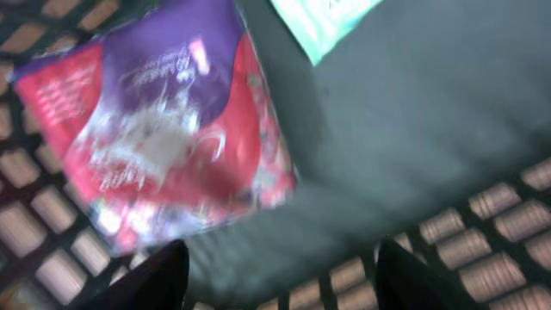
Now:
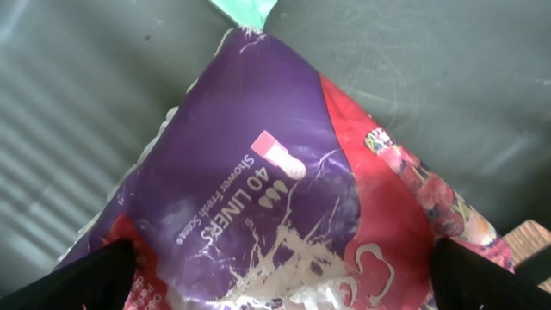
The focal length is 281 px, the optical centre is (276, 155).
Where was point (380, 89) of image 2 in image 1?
[383, 113]
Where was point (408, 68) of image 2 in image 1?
[403, 104]
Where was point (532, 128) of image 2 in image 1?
[468, 159]
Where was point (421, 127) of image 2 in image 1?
[403, 142]
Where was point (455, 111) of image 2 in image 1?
[425, 137]
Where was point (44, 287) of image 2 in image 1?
on the gripper
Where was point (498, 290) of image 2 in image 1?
on the gripper
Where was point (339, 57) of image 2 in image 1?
[363, 87]
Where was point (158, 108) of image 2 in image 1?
hidden
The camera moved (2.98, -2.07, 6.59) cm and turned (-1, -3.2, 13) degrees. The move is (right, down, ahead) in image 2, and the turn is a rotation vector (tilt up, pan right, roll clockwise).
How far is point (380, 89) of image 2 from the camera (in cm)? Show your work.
Same point in image 1: (383, 113)
Lens distortion: small
Without the rotation = (383, 113) rotated by (1, 3.2, -13) degrees = (388, 82)
Disparity in x = 388 − 380 = 8 px, too small to triangulate
Depth by eye ≈ 12.5 cm
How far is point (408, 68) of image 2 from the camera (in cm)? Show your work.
Same point in image 1: (403, 104)
Lens distortion: small
Without the rotation = (403, 104) rotated by (1, 3.2, -13) degrees = (407, 68)
Disparity in x = 407 − 408 = -1 px, too small to triangulate
Depth by eye ≈ 12.2 cm
